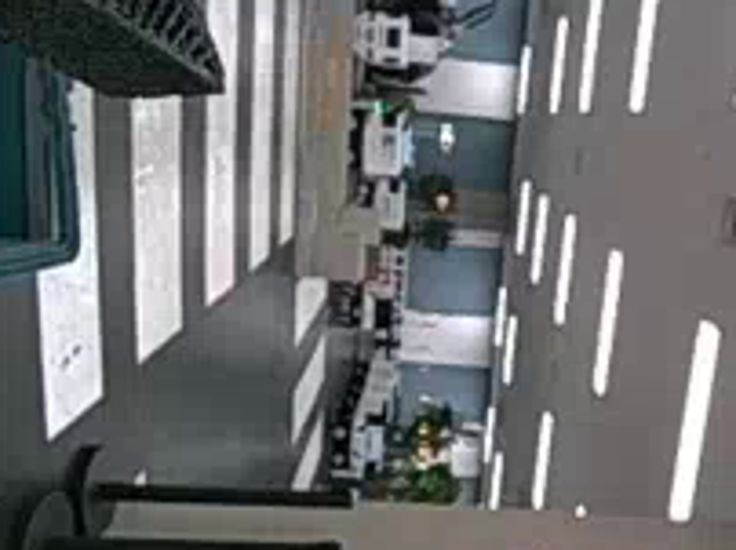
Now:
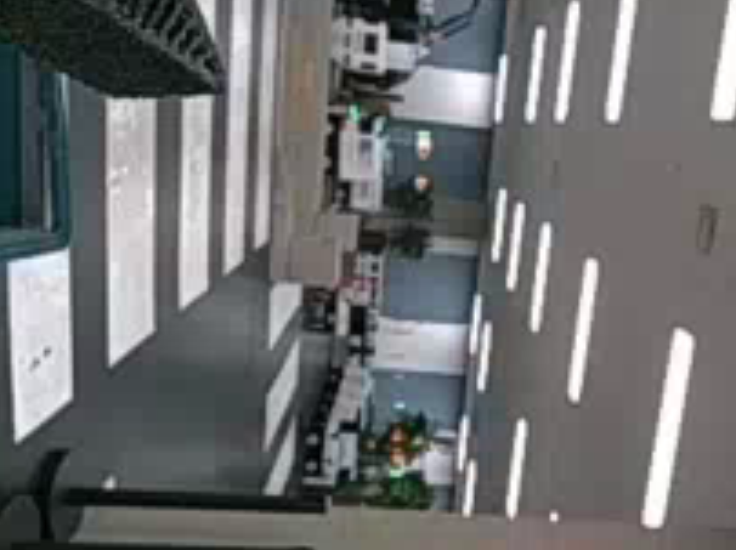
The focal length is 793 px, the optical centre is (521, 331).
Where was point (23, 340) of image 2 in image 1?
[53, 340]
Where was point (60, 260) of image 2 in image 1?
[87, 261]
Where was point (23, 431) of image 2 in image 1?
[55, 429]
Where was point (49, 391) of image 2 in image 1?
[80, 389]
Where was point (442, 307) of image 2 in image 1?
[467, 300]
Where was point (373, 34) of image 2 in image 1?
[395, 28]
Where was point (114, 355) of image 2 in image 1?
[143, 352]
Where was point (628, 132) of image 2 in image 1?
[652, 122]
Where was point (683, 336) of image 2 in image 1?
[708, 329]
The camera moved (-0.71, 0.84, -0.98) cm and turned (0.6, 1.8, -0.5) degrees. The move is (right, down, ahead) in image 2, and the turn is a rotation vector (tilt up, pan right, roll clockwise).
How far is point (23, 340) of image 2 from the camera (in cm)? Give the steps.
Same point in image 1: (53, 340)
Lens distortion: small
Without the rotation = (53, 340) rotated by (-0.6, -1.8, 0.5) degrees = (19, 344)
Parallax in x = 19 - 23 = -4 px, too small to triangulate
Depth by eye ≈ 232.7 cm
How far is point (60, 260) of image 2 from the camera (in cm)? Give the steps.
Same point in image 1: (87, 261)
Lens distortion: small
Without the rotation = (87, 261) rotated by (-0.6, -1.8, 0.5) degrees = (55, 264)
Parallax in x = 55 - 60 = -5 px, too small to triangulate
Depth by eye ≈ 252.2 cm
